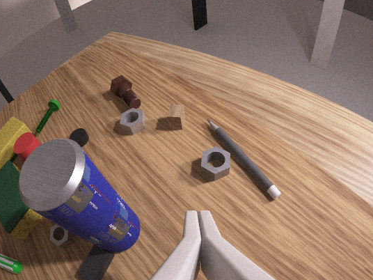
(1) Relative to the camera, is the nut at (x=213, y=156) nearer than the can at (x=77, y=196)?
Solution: no
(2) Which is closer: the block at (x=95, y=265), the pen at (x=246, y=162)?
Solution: the block
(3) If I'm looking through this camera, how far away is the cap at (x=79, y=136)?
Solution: around 29.6 cm
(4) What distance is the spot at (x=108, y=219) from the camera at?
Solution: around 15.2 cm
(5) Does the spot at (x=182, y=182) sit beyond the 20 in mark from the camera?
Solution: no
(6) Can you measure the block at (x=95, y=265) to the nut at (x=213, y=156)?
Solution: around 17.9 cm
